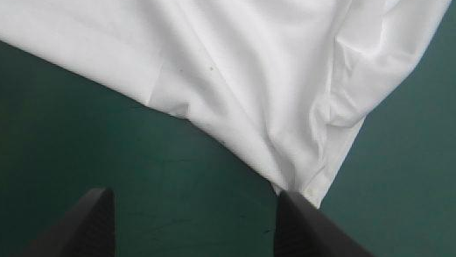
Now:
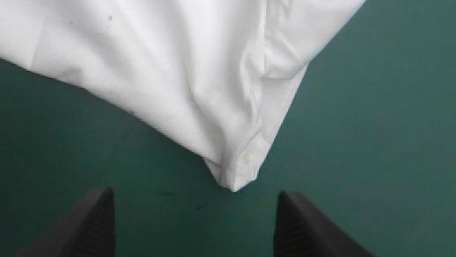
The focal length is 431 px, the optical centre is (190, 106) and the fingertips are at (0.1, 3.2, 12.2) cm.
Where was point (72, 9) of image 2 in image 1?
[182, 60]
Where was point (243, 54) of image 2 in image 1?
[312, 105]
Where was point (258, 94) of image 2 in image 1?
[324, 137]
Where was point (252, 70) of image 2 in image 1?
[319, 118]
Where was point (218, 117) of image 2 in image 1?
[289, 154]
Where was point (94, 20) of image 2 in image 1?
[199, 70]
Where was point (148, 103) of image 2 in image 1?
[236, 137]
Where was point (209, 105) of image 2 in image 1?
[282, 144]
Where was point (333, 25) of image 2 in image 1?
[388, 87]
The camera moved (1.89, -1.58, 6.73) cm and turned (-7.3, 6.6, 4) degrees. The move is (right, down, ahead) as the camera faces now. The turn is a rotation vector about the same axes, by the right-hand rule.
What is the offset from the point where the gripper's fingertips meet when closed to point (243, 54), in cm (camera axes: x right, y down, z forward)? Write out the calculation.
In image 1: (312, 105)
Lens distortion: small
Without the rotation = (312, 105) rotated by (7.3, -6.6, -4) degrees = (258, 44)
Shift in x = 258 - 243 = 15 px
Pixels from centre = 258 - 190 = 68 px
Depth = (focal length * move right - pixels from centre * move ahead) / shift = (431 * 1.89 - 68 * 6.73) / 15 = (814.59 - 457.64) / 15 = 356.95 / 15 = 23.8 cm
Right of the camera = (x - centre x) * depth / focal length = (243 - 190) * 23.8 / 431 = 2.9 cm
Down from the camera = (y - centre y) * depth / focal length = (54 - 106) * 23.8 / 431 = -2.9 cm
From the fingertips = (right, down, depth) - fingertips = (2.9, -2.9, 23.8) - (0.1, 3.2, 12.2) = (2.8, -6.1, 11.6) cm
Between the fingers? no
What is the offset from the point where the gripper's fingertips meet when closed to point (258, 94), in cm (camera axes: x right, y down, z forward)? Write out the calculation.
In image 1: (324, 137)
Lens distortion: small
Without the rotation = (324, 137) rotated by (7.3, -6.6, -4) degrees = (271, 74)
Shift in y = 74 - 94 = -20 px
Pixels from centre = 74 - 106 = -32 px
Depth = (focal length * move down - pixels from centre * move ahead) / shift = (431 * (-1.58) - (-32) * 6.73) / (-20) = (-680.98 - (-215.36)) / (-20) = -465.62 / (-20) = 23.3 cm
Right of the camera = (x - centre x) * depth / focal length = (258 - 190) * 23.3 / 431 = 3.7 cm
Down from the camera = (y - centre y) * depth / focal length = (94 - 106) * 23.3 / 431 = -0.6 cm
From the fingertips = (right, down, depth) - fingertips = (3.7, -0.6, 23.3) - (0.1, 3.2, 12.2) = (3.6, -3.8, 11.1) cm
Between the fingers? no
